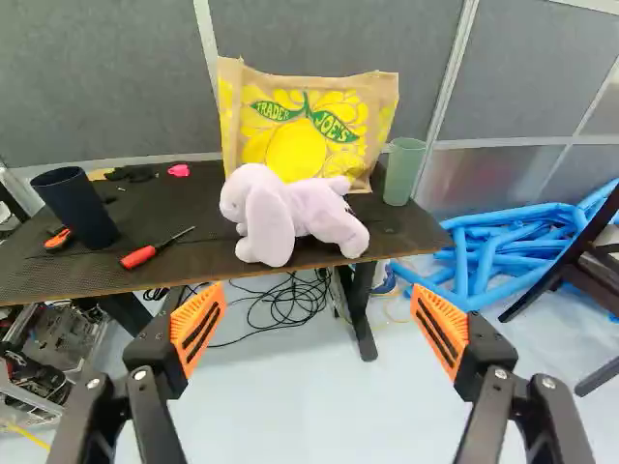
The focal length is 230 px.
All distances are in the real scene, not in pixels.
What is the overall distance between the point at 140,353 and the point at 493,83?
132.3 cm

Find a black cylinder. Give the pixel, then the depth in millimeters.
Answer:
(75, 206), 458 millimeters

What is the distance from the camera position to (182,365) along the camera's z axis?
0.397ft

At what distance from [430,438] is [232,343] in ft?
2.693

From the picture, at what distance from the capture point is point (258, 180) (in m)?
0.402

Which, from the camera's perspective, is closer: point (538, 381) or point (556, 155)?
point (538, 381)

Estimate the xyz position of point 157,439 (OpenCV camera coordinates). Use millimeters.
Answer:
(-58, 72, 81)

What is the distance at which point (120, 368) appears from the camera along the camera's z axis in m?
0.914

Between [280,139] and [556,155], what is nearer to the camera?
[280,139]

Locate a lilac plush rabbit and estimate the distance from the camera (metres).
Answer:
[290, 217], 0.434 metres

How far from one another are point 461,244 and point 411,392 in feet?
2.588

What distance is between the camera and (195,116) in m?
0.838

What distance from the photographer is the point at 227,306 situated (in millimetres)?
1153

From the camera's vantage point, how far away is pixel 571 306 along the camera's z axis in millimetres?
1164

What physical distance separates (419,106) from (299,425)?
50.75 inches

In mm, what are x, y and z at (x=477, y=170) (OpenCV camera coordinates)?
(809, -354, 1167)

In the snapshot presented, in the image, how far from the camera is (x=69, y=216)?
46.1 cm

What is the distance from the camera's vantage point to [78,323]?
82.2 centimetres

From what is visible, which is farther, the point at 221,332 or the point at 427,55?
the point at 221,332

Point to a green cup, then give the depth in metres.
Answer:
(403, 170), 0.600 metres

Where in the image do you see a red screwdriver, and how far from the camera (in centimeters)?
(145,254), 49.6 centimeters
